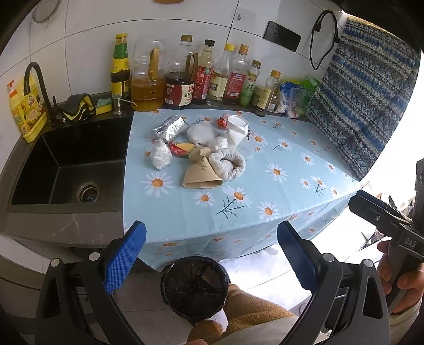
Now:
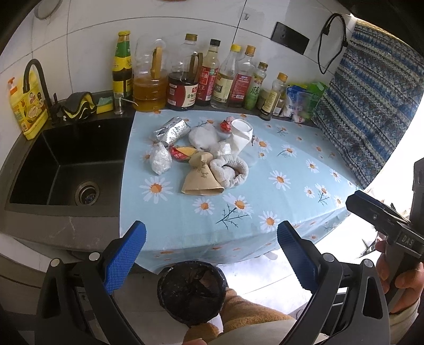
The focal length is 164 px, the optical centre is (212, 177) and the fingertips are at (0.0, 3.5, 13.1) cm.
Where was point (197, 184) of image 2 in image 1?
[197, 176]
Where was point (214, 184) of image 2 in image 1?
[213, 176]
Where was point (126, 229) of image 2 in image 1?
[127, 227]
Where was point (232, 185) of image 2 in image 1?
[230, 177]
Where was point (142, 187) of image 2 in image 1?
[144, 182]
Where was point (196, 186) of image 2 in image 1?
[196, 179]
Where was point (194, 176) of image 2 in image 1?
[193, 170]
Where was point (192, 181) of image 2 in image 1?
[192, 174]
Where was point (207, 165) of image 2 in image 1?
[206, 158]
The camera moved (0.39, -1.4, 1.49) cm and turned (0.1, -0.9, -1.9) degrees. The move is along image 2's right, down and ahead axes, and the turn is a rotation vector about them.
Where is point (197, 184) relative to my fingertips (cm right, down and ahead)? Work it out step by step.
Same point in image 1: (197, 176)
Lens distortion: small
Without the rotation = (197, 176) rotated by (-0.1, 0.9, 1.9) degrees = (200, 176)
Disparity in y = 176 - 184 = -8 px, too small to triangulate
Estimated depth: about 29.9 cm
Right of the camera = (x - centre x) * depth / focal length = (197 - 212) * 29.9 / 164 = -2.7 cm
Down from the camera = (y - centre y) * depth / focal length = (184 - 177) * 29.9 / 164 = 1.3 cm
From the fingertips = (right, down, depth) - fingertips = (-2.7, 1.3, 29.9) - (0.0, 3.5, 13.1) = (-2.7, -2.2, 16.8) cm
Between the fingers? no
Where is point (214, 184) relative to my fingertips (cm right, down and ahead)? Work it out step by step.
Same point in image 1: (213, 176)
Lens distortion: small
Without the rotation = (213, 176) rotated by (-0.1, 0.9, 1.9) degrees = (216, 176)
Disparity in y = 176 - 184 = -8 px, too small to triangulate
Estimated depth: about 29.9 cm
Right of the camera = (x - centre x) * depth / focal length = (214 - 212) * 29.9 / 164 = 0.4 cm
Down from the camera = (y - centre y) * depth / focal length = (184 - 177) * 29.9 / 164 = 1.3 cm
From the fingertips = (right, down, depth) - fingertips = (0.4, 1.3, 29.9) - (0.0, 3.5, 13.1) = (0.4, -2.2, 16.8) cm
Between the fingers? no
